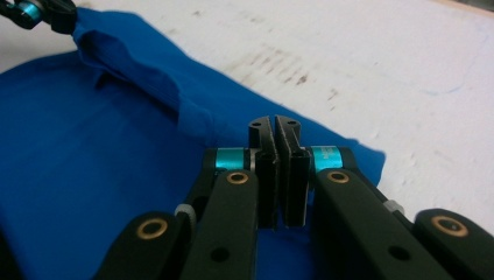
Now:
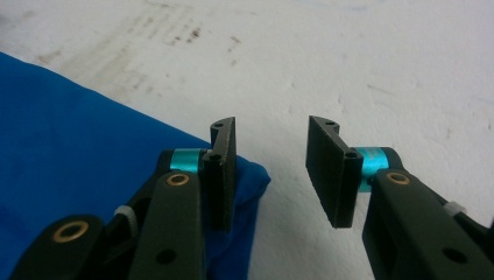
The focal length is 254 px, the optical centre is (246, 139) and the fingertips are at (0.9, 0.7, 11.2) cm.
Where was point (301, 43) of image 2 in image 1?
[385, 107]
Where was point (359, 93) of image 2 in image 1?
[428, 155]
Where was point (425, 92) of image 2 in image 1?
[480, 167]
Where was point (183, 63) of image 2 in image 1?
[294, 98]
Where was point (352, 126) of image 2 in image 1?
[421, 177]
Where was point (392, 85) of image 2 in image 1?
[454, 156]
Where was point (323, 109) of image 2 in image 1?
[399, 159]
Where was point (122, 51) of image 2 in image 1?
[246, 77]
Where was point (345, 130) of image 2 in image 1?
[415, 178]
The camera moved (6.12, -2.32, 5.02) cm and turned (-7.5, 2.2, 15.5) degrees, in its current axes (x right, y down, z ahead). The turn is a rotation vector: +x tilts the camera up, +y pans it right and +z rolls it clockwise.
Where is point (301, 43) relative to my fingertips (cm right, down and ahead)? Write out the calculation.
In image 1: (385, 107)
Lens distortion: small
With the camera's turn undone = (385, 107) rotated by (7.5, -2.2, -15.5) degrees = (359, 38)
Parallax in x = 359 − 301 = 58 px
Pixels from centre = 359 − 246 = 113 px
Depth = (focal length × move right − pixels from centre × move ahead) ÷ parallax = (254 × 6.12 − 113 × 5.02) ÷ 58 = (1554.48 − 567.26) ÷ 58 = 987.22 ÷ 58 = 17.0 cm
Right of the camera = (x − centre x) × depth ÷ focal length = (301 − 246) × 17.0 ÷ 254 = 3.7 cm
Down from the camera = (y − centre y) × depth ÷ focal length = (43 − 139) × 17.0 ÷ 254 = -6.4 cm
From the fingertips = (right, down, depth) − fingertips = (3.7, -6.4, 17.0) − (0.9, 0.7, 11.2) = (2.8, -7.1, 5.8) cm
Between the fingers? no
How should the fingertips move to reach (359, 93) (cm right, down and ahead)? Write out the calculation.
In image 1: (428, 155)
Lens distortion: small
With the camera's turn undone = (428, 155) rotated by (7.5, -2.2, -15.5) degrees = (409, 75)
Parallax in x = 409 − 359 = 50 px
Pixels from centre = 409 − 246 = 163 px
Depth = (focal length × move right − pixels from centre × move ahead) ÷ parallax = (254 × 6.12 − 163 × 5.02) ÷ 50 = (1554.48 − 818.26) ÷ 50 = 736.22 ÷ 50 = 14.7 cm
Right of the camera = (x − centre x) × depth ÷ focal length = (359 − 246) × 14.7 ÷ 254 = 6.5 cm
Down from the camera = (y − centre y) × depth ÷ focal length = (93 − 139) × 14.7 ÷ 254 = -2.7 cm
From the fingertips = (right, down, depth) − fingertips = (6.5, -2.7, 14.7) − (0.9, 0.7, 11.2) = (5.6, -3.4, 3.5) cm
Between the fingers? no
